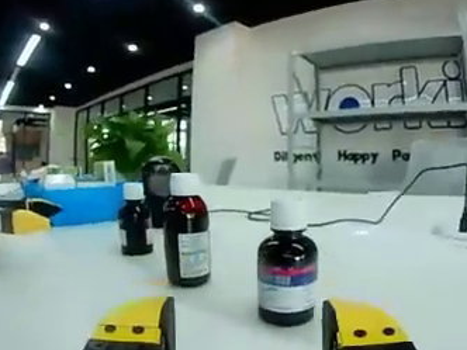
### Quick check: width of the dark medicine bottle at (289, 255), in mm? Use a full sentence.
The width of the dark medicine bottle at (289, 255) is 44mm.

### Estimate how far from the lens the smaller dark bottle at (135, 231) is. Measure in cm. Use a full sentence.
The camera sees the smaller dark bottle at (135, 231) at a depth of 37.0cm.

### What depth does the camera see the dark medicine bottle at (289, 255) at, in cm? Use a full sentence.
The range from the camera to the dark medicine bottle at (289, 255) is 20.5cm.

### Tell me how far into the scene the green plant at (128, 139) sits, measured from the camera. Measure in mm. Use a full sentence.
The camera sees the green plant at (128, 139) at a depth of 855mm.

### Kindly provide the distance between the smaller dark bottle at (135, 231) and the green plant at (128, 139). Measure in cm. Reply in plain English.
Straight-line distance, the smaller dark bottle at (135, 231) to the green plant at (128, 139): 56.1cm.

